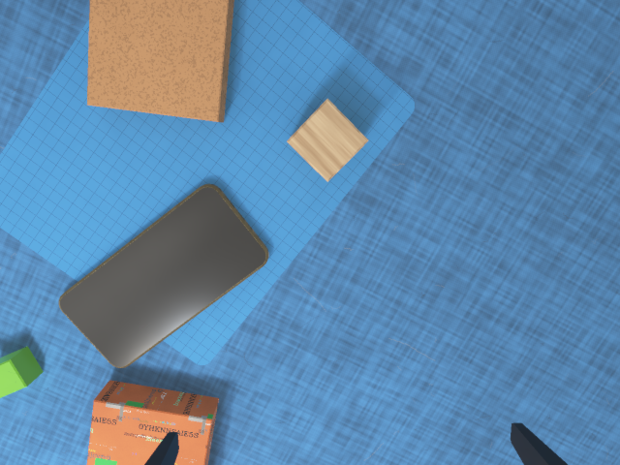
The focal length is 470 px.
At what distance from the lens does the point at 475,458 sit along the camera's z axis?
41.3 centimetres

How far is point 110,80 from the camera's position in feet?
1.05

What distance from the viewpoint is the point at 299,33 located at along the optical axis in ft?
1.11

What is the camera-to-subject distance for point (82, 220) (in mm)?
364

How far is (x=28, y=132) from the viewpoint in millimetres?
349

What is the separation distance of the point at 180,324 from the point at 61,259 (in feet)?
0.35

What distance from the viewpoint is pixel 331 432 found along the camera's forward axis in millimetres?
406

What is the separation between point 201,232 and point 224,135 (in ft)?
0.25

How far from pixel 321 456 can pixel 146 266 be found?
22.3cm

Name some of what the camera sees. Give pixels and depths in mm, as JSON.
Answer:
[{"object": "phone", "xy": [165, 276], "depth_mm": 365}, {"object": "cube", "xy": [327, 140], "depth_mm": 315}, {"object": "box", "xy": [160, 56], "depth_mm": 317}]

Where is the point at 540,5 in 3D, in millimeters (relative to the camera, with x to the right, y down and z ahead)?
(165, -163, 336)

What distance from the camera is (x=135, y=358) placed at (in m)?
0.38

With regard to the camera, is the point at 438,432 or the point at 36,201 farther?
the point at 438,432

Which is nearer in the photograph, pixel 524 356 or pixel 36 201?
pixel 36 201

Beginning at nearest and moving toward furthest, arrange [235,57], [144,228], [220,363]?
1. [235,57]
2. [144,228]
3. [220,363]

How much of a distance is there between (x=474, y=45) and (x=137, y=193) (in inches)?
10.82

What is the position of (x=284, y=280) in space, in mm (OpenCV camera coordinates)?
(-21, 39, 377)

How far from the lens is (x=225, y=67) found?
327 mm
